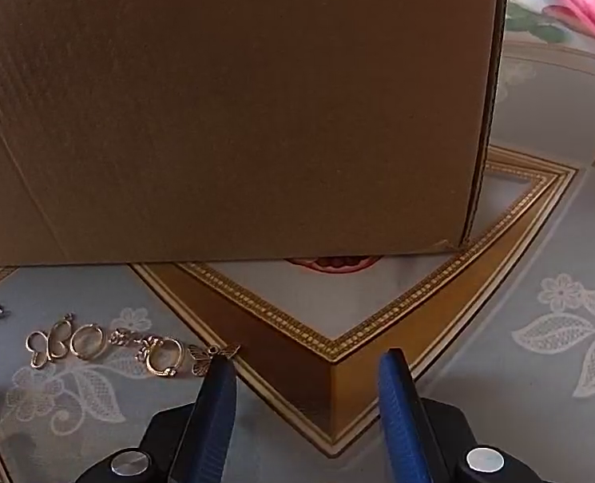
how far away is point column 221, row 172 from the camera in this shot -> 13.2cm
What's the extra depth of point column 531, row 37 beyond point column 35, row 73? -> 12.6cm
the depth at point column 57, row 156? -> 13.0cm
